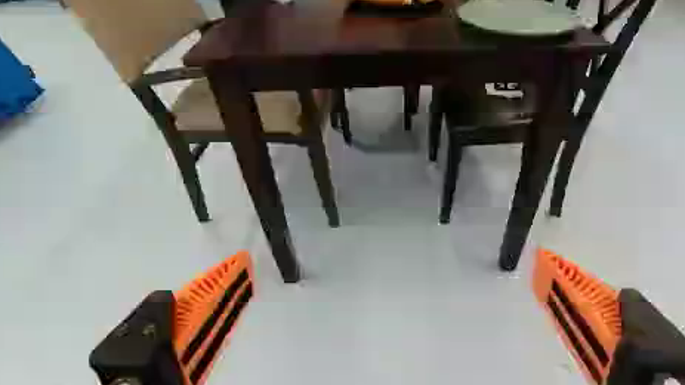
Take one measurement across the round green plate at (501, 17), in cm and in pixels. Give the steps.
Physical size ≈ 25.1 cm
Opposite edges: (459, 17), (579, 17)
Size in pixels = 579 - 459 = 120 px
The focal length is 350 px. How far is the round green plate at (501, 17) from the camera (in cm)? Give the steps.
Distance = focal length * physical size / size in pixels = 350 * 25.1 / 120 = 73.2 cm
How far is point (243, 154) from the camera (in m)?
0.716
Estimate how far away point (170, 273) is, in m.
1.098
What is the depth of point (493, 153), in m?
1.548
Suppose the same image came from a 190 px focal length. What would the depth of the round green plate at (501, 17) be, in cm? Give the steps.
Distance = focal length * physical size / size in pixels = 190 * 25.1 / 120 = 39.7 cm
